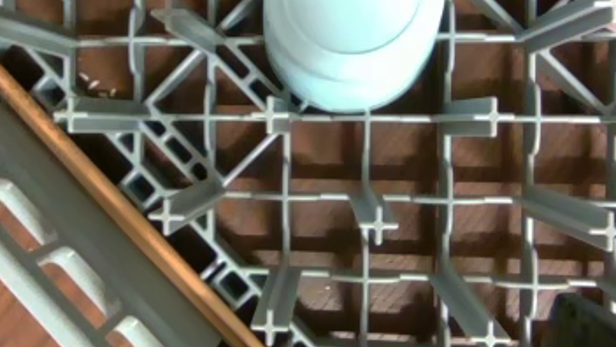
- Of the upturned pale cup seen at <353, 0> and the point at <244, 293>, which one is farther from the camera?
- the point at <244, 293>
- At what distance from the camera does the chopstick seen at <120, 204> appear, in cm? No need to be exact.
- 27 cm
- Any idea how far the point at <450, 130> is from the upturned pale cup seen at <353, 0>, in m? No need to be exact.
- 0.10 m
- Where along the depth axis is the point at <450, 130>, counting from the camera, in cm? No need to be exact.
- 25 cm
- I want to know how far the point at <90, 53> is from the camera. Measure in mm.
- 287 mm
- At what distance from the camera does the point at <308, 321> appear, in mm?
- 300 mm
